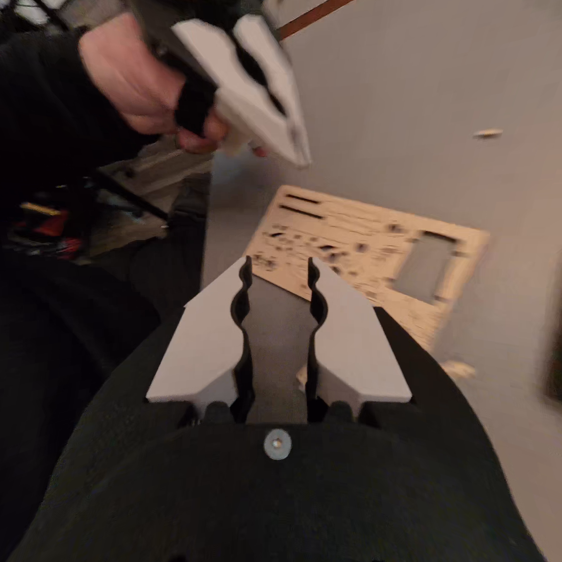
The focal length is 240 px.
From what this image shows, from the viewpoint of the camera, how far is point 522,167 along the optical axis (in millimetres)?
157

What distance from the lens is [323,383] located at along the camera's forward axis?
72 mm

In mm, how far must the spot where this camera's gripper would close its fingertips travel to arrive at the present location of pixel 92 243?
1931

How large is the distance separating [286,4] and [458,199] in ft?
1.118

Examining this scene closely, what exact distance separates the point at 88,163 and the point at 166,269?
13.5cm

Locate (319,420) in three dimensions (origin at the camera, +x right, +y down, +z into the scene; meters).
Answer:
(0.027, 0.100, 0.169)

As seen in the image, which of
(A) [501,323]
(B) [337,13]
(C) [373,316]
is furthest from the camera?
(B) [337,13]

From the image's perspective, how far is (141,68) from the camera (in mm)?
164

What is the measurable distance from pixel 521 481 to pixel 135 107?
13.87 inches

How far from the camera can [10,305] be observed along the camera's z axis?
0.601 feet

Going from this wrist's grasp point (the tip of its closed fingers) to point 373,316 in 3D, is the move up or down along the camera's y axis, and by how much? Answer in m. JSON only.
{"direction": "down", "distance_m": 0.028}

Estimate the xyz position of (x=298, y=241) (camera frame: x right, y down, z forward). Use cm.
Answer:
(1.5, -3.6, 21.2)

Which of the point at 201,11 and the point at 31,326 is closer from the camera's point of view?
the point at 201,11

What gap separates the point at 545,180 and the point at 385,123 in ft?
0.394

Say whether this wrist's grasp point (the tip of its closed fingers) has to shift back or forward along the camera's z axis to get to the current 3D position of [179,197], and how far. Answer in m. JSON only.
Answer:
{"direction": "forward", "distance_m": 0.426}

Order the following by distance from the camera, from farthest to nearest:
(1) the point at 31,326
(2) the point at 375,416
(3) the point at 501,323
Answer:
1. (1) the point at 31,326
2. (3) the point at 501,323
3. (2) the point at 375,416

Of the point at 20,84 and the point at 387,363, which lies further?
the point at 20,84

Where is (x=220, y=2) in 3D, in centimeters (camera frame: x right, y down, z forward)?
(-3.8, -17.5, 14.8)

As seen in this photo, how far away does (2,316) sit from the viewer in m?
0.173

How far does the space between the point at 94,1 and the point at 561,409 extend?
16.527 feet

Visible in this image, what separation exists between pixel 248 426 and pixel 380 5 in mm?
382

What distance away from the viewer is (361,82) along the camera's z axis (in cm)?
22.7

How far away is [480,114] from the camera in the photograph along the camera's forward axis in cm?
17.6

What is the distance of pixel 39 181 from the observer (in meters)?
0.266

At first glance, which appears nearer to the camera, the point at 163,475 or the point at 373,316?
the point at 163,475

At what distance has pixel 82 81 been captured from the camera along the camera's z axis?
0.190m

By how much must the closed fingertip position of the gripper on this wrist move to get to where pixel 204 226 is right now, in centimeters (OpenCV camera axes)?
(-10.7, -6.1, 17.6)
